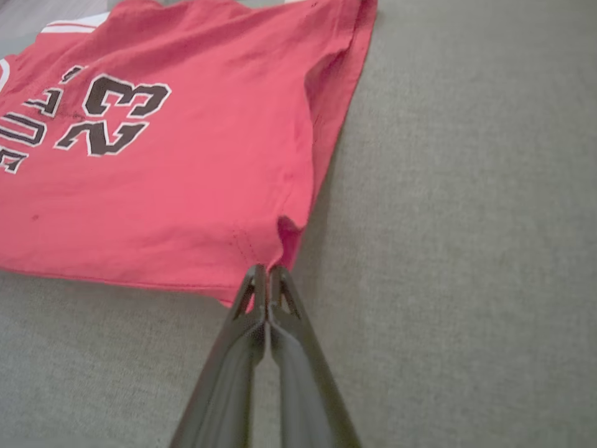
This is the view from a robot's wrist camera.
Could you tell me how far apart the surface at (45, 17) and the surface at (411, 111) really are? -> About 187.8 centimeters.
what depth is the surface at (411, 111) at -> The depth is 22.0 centimeters.
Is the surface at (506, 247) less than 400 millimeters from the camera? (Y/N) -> Y
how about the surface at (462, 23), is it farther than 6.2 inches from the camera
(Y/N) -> Y
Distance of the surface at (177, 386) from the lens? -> 15.5 centimeters.
